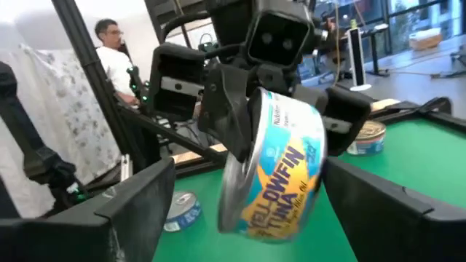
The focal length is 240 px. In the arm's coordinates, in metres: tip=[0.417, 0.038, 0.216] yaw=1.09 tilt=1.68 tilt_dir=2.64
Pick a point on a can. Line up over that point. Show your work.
Can: pixel (280, 171)
Going straight down, the gripper lands at: (254, 169)
Offset right in the picture ≈ 0.011 m
Offset up in the picture ≈ -0.010 m
Picture right, in the arm's axes = (cos(yaw), sin(yaw)) = (cos(1.09), sin(1.09)) = (0.462, 0.887)
Picture up, in the arm's axes = (-sin(yaw), cos(yaw)) = (-0.887, 0.462)
Move = offset right * picture right + offset up * picture up = 0.011 * (0.462, 0.887) + (-0.010) * (-0.887, 0.462) = (0.014, 0.005) m
Target = tip + move = (0.417, 0.038) + (0.014, 0.005) = (0.431, 0.043) m
Distance to move = sqrt(0.014^2 + 0.005^2) = 0.015 m
Already lined up (within 0.02 m)? 0.015 < 0.02, so yes
